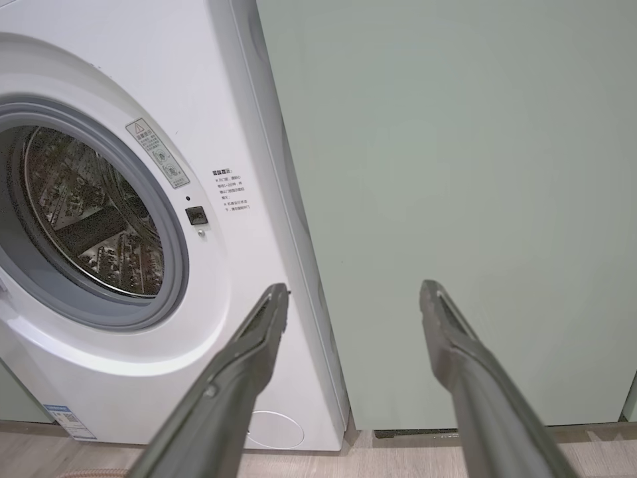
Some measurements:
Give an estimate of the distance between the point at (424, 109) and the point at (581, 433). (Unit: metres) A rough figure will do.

0.62 m

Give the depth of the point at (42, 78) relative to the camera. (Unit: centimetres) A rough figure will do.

37 cm

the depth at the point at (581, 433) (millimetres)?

511 mm

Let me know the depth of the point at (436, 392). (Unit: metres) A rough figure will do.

0.47 m

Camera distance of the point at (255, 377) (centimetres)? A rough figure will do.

8 cm

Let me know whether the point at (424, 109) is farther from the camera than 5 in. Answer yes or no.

yes

